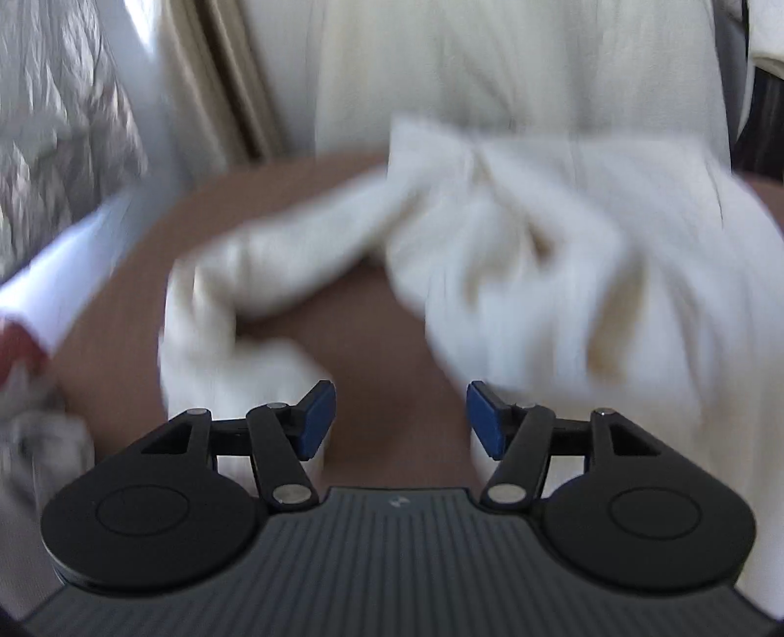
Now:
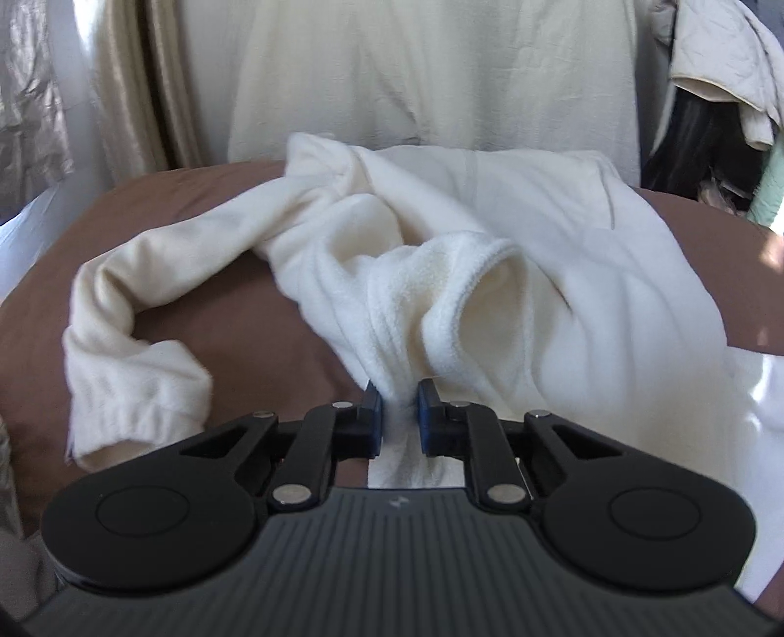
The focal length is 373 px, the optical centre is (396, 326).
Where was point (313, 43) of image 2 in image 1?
[393, 32]
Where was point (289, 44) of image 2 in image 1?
[368, 34]
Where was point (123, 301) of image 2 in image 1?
[224, 307]
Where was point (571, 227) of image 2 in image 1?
[684, 224]
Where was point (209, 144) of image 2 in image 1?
[293, 138]
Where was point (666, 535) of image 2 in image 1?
on the gripper
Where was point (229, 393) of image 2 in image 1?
[349, 409]
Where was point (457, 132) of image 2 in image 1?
[553, 119]
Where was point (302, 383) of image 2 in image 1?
[431, 399]
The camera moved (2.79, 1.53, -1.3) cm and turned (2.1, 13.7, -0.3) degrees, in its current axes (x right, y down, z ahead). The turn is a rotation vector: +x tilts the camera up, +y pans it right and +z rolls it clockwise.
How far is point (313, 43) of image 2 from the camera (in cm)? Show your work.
In image 1: (393, 32)
Lens distortion: too large to triangulate
Estimated depth ≈ 51.8 cm
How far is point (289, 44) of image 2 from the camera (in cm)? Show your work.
In image 1: (368, 34)
Lens distortion: too large to triangulate
Estimated depth ≈ 52.2 cm
